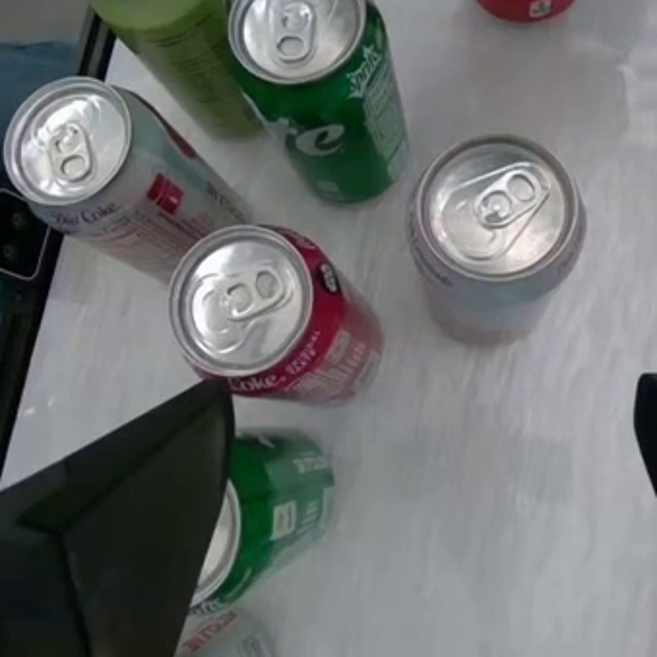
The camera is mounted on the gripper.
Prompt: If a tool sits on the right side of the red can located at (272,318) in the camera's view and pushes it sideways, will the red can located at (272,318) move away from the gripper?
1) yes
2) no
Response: 1

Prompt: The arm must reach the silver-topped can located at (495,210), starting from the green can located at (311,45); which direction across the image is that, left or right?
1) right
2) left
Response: 1

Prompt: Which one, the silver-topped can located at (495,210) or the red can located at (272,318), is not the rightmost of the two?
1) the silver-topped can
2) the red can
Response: 2

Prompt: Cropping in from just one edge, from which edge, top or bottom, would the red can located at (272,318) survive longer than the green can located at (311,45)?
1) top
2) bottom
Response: 1

